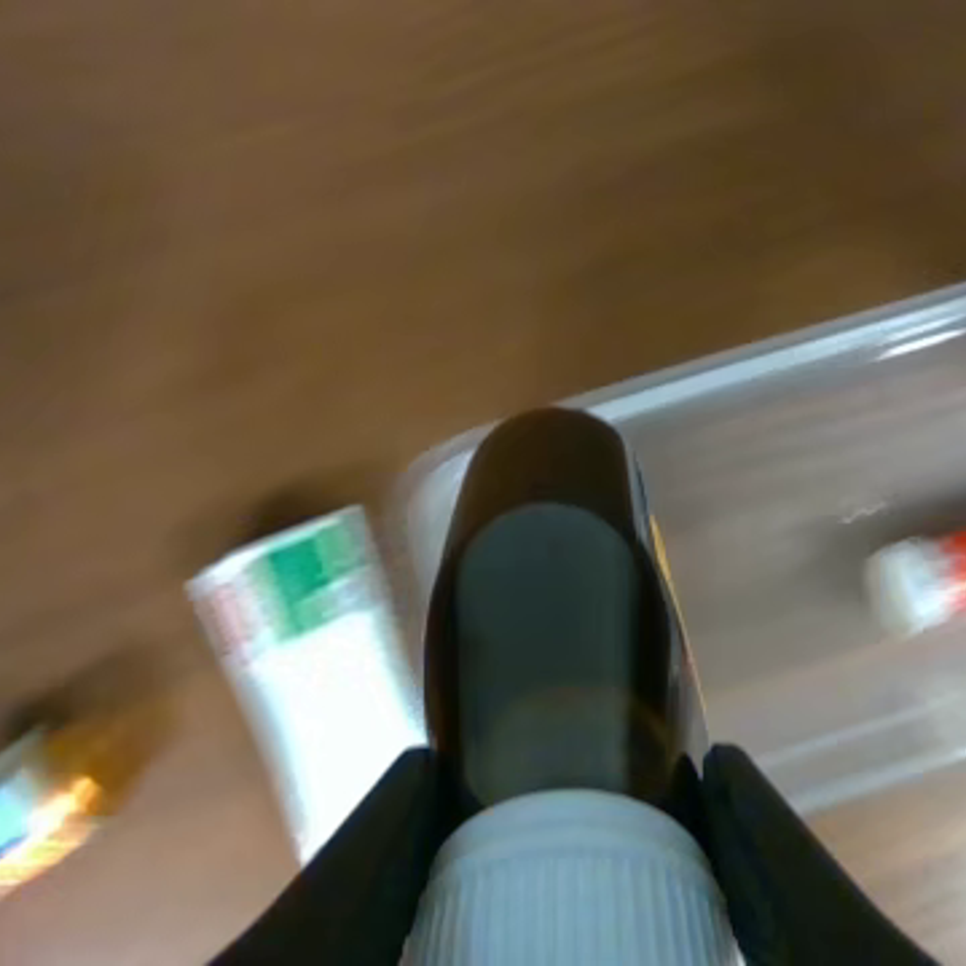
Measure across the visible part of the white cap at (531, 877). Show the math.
True size ≈ 2.4 cm
Opposite edges: (433, 877), (709, 877)
Size in pixels = 709 − 433 = 276 px
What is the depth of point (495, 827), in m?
0.07
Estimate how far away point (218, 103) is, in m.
0.34
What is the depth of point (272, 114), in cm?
33.7
